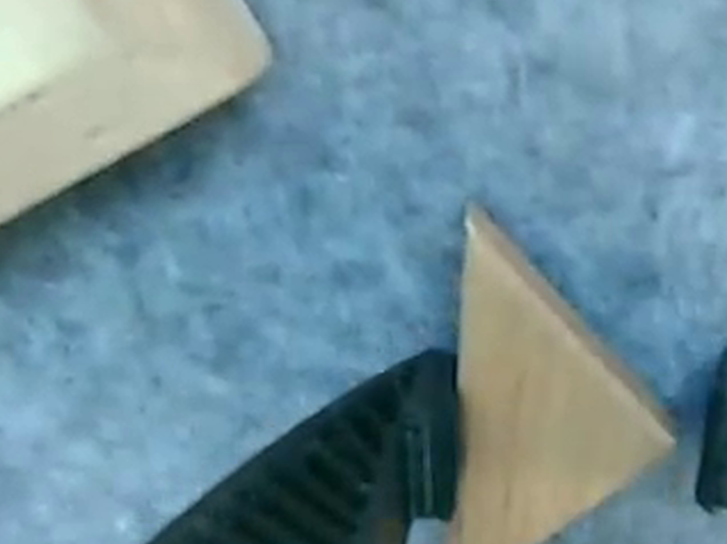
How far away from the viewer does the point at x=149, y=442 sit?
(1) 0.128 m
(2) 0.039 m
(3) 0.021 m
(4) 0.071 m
(1)
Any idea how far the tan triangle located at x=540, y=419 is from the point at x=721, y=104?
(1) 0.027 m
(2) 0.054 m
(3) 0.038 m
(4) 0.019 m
(3)
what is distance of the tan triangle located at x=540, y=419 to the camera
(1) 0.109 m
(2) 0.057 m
(1)
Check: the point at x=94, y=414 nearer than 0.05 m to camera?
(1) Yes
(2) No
(2)
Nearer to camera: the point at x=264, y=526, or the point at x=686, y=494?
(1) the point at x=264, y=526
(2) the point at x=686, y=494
(1)
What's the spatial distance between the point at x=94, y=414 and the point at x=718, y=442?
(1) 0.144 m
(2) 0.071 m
(2)
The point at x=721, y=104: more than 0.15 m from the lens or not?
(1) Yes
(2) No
(2)
